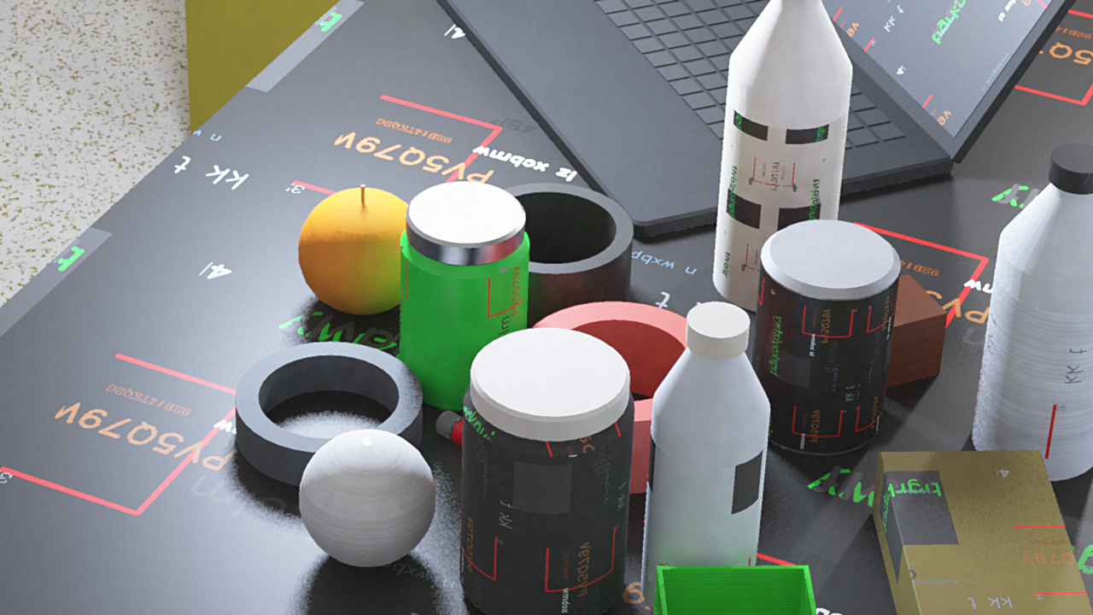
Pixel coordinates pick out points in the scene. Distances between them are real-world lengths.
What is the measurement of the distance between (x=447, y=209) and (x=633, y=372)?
0.144m

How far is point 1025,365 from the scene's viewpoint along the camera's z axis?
156.8 cm

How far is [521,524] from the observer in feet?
4.746

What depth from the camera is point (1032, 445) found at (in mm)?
1593

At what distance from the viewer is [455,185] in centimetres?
162.0

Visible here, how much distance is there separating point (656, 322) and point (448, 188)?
0.135m

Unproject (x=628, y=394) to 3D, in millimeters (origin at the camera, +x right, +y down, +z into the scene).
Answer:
(39, 42, 1442)

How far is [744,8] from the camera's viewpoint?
78.80 inches

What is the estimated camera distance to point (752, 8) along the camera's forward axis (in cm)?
200.2

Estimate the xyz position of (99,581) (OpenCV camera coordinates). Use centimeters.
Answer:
(-22.6, 13.9, 151.1)

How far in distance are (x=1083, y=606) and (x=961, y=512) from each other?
88 mm

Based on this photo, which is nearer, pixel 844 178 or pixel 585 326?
pixel 585 326

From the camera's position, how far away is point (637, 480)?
158.0cm

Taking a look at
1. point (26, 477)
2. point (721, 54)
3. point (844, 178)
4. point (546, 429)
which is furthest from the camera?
point (721, 54)

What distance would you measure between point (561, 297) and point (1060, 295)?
29.2cm

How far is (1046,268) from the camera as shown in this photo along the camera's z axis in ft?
5.037

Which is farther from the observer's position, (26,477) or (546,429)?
(26,477)
